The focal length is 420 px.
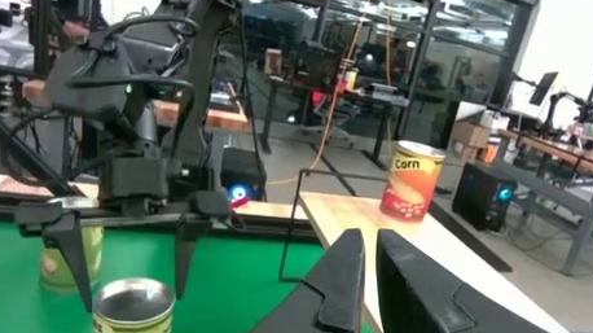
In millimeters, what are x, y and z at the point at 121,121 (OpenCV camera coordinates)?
(-153, -40, 389)

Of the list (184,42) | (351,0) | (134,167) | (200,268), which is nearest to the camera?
(134,167)

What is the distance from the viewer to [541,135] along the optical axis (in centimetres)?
339.1

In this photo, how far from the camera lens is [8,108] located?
1678mm

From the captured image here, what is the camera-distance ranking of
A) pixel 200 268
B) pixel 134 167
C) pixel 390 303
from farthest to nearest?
pixel 200 268
pixel 134 167
pixel 390 303

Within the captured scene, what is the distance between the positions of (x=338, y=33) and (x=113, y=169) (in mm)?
4546

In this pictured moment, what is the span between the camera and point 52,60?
1.728 metres

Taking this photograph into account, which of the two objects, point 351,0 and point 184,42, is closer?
point 184,42

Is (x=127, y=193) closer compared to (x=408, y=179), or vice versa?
(x=127, y=193)

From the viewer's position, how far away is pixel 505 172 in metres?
3.326

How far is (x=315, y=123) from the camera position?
477.1cm

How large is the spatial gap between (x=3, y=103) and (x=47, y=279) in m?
1.433

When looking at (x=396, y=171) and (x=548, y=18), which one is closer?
(x=396, y=171)

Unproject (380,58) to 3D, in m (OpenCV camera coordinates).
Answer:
(0.967, -1.231, 4.796)

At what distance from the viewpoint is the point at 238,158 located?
2.390 m

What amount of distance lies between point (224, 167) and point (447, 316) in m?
2.119

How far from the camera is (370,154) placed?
4940mm

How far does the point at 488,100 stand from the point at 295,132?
8.476 ft

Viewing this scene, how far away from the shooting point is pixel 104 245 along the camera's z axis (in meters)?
0.655

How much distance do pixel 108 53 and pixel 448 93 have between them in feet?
17.399

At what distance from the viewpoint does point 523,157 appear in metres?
3.535

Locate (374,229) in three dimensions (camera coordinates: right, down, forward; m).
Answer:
(0.101, 0.081, 0.527)

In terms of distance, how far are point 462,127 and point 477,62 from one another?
0.830 metres
